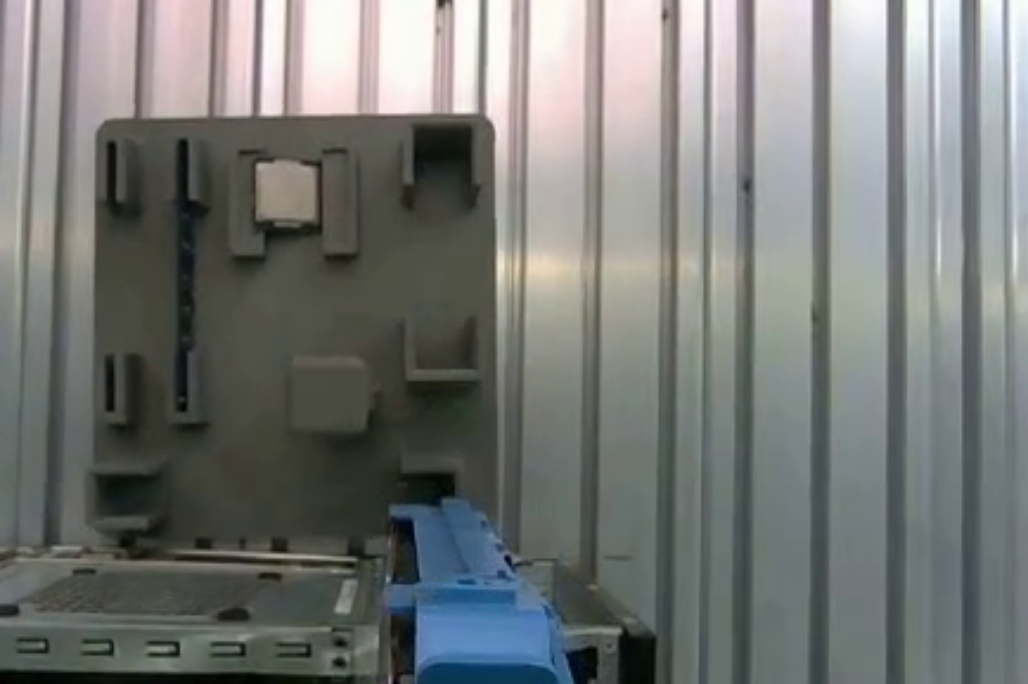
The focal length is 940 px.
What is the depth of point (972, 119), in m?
0.497
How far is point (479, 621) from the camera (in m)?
0.134
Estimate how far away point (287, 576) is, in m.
0.410
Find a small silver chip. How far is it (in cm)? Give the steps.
Pixel: (283, 181)
Edges: (286, 159), (286, 226)
Size in the image = 226 - 159 = 67 px
Physical size ≈ 3.4 cm
Distance from the camera = focal length * physical size / size in the image = 940 * 3.4 / 67 = 47.7 cm
